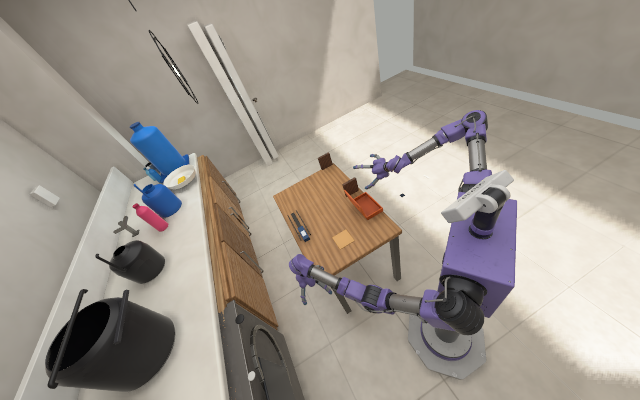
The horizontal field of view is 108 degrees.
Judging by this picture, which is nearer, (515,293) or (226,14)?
(515,293)

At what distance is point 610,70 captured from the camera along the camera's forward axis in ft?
8.516

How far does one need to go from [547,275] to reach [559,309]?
0.261 metres

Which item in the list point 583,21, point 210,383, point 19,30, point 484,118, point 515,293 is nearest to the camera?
point 484,118

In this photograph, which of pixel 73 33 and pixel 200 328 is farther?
pixel 73 33

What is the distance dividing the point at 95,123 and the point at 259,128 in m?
1.856

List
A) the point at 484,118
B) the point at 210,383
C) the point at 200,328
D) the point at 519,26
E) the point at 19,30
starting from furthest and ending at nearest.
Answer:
the point at 519,26 → the point at 19,30 → the point at 200,328 → the point at 210,383 → the point at 484,118

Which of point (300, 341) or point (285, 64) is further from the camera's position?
point (285, 64)

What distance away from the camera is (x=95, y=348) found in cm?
103.0

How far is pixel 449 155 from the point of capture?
9.867ft

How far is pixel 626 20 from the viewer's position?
2.335 m

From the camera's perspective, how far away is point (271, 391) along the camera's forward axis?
127.6 centimetres

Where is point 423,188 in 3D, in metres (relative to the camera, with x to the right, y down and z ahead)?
(1.231, -0.137, 2.768)

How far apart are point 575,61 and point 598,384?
341.4cm

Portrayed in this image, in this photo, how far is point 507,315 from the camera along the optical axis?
175.5 cm

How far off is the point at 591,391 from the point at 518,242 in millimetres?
1036

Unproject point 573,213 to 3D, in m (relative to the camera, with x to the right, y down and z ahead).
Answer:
(2.302, 0.123, 2.113)

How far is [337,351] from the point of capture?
190.1 centimetres

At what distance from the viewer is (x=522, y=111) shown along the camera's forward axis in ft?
10.431

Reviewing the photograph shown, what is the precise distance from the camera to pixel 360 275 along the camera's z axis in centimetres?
227.2

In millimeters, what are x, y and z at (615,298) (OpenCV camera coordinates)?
(2098, 699, 1652)

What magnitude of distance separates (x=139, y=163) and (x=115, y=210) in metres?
0.763

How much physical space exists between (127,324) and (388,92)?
16.219 feet
